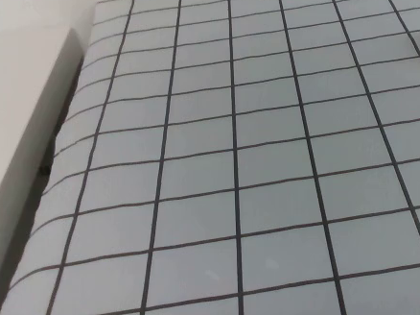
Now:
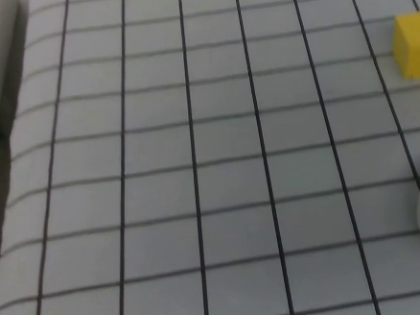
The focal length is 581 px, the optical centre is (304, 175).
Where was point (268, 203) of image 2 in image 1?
[310, 177]
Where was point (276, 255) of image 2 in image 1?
[319, 223]
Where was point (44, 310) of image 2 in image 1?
[65, 277]
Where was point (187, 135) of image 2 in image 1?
[229, 125]
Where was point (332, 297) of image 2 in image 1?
[381, 259]
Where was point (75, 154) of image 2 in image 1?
[116, 144]
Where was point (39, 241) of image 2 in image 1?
[70, 216]
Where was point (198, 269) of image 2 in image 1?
[233, 237]
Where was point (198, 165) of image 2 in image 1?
[239, 148]
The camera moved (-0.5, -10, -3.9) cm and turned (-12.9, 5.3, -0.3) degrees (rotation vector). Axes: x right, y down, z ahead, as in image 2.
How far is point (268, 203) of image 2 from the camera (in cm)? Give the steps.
Same point in image 1: (310, 177)
Lens distortion: small
With the camera's turn undone = (310, 177) rotated by (12.9, -5.3, 0.3) degrees = (256, 44)
Parallax in y = 44 - 203 = -159 px
Pixels from centre = 44 - 175 = -131 px
Depth = (focal length * move down - pixels from centre * move ahead) / parallax = (581 * (-10) - (-131) * (-3.9)) / (-159) = (-5810 - 510.9) / (-159) = -6320.9 / (-159) = 39.8 cm
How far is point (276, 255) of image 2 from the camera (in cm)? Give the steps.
Same point in image 1: (319, 223)
Lens distortion: small
With the camera's turn undone = (319, 223) rotated by (12.9, -5.3, 0.3) degrees = (265, 91)
Parallax in y = 91 - 255 = -164 px
Pixels from centre = 91 - 175 = -84 px
Depth = (focal length * move down - pixels from centre * move ahead) / parallax = (581 * (-10) - (-84) * (-3.9)) / (-164) = (-5810 - 327.6) / (-164) = -6137.6 / (-164) = 37.4 cm
